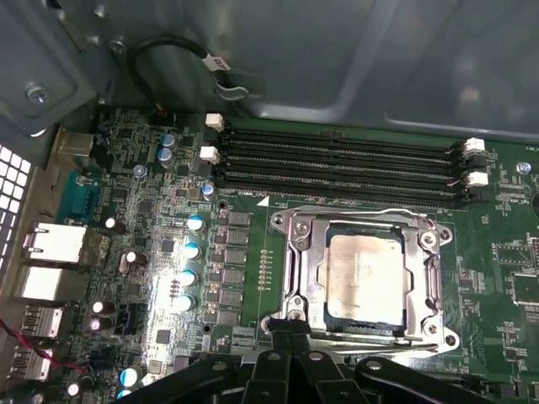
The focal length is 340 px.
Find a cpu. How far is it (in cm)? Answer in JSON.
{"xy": [364, 279], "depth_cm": 17.3}
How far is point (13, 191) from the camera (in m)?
0.142
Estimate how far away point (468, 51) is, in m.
0.143
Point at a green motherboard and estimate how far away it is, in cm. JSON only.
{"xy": [245, 279], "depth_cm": 17.9}
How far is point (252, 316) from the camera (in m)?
0.174
